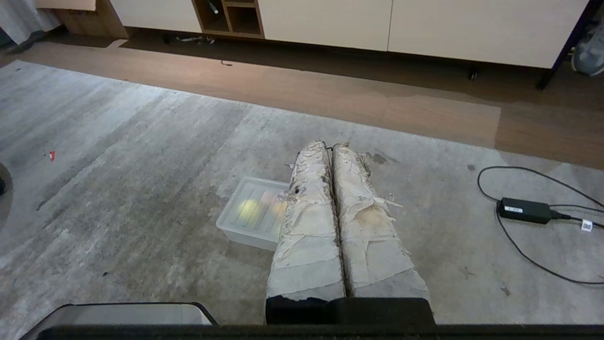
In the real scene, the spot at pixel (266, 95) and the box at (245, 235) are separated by 73 centimeters, point to point.
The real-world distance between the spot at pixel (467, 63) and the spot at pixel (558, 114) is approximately 40 centimeters.
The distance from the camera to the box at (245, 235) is 75 centimeters.
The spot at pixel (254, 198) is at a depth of 85 centimeters.
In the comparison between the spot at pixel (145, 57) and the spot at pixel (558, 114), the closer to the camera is the spot at pixel (558, 114).
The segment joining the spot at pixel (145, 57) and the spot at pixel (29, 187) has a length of 94 centimeters.
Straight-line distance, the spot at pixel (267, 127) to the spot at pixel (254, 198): 38 centimeters.
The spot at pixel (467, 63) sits 129 centimeters from the camera.
